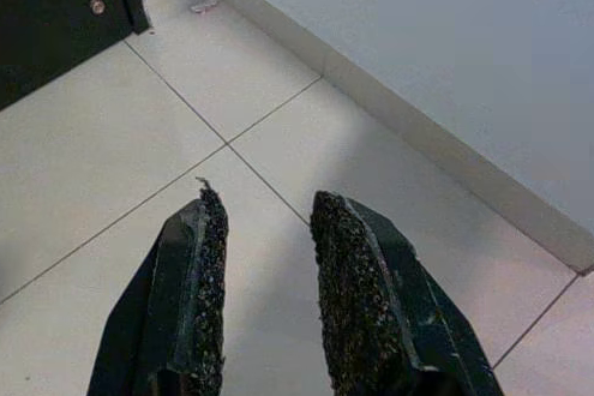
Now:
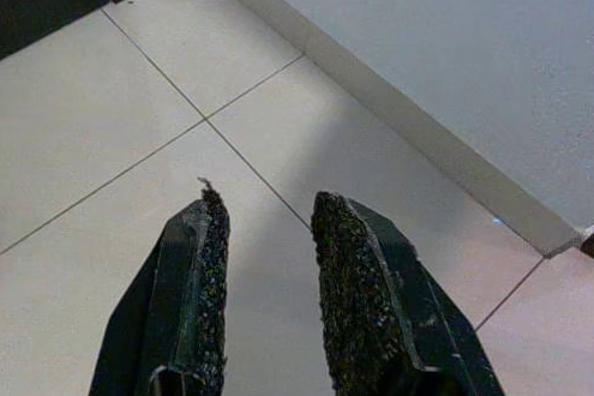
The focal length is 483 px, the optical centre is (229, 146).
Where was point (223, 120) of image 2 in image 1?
[244, 144]
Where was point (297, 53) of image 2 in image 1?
[315, 75]
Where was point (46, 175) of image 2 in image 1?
[74, 203]
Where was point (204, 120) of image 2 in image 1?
[226, 145]
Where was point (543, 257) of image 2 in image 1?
[576, 275]
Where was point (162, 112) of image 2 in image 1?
[184, 137]
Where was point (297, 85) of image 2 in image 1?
[316, 107]
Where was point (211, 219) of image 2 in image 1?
on the gripper
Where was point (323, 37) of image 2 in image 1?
[340, 59]
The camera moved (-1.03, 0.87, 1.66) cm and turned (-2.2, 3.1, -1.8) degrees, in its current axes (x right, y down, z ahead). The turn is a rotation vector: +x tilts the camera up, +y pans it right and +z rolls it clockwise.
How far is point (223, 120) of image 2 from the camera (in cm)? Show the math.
Match in image 1: (244, 144)
Lens distortion: small
Corrected for the turn = (244, 144) rotated by (2.2, -3.1, 1.8) degrees = (218, 126)
Shift in y = 126 - 120 = 6 px, too small to triangulate
Depth by eye ≈ 95.7 cm
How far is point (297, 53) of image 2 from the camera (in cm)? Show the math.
Match in image 1: (315, 75)
Lens distortion: small
Corrected for the turn = (315, 75) rotated by (2.2, -3.1, 1.8) degrees = (291, 59)
Shift in x = 291 - 297 = -6 px, too small to triangulate
Depth by eye ≈ 104.4 cm
